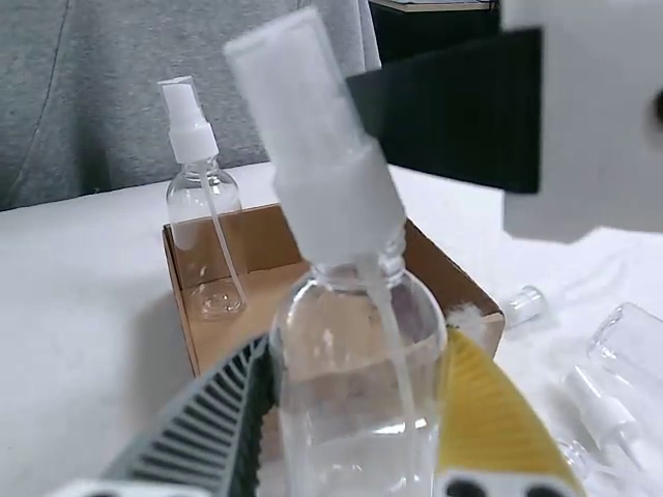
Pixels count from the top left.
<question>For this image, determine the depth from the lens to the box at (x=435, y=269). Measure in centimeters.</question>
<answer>I'd estimate 28.7 cm.</answer>
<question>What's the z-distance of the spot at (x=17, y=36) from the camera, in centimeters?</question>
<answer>Depth: 36.2 cm.</answer>
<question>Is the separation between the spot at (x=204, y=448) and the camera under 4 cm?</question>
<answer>No.</answer>
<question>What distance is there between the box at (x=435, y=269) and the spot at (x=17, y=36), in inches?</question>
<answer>My estimate is 14.4 in.</answer>
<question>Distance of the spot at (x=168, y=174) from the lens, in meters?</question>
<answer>0.460 m or so.</answer>
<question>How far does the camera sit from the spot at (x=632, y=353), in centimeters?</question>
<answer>28.7 cm, roughly.</answer>
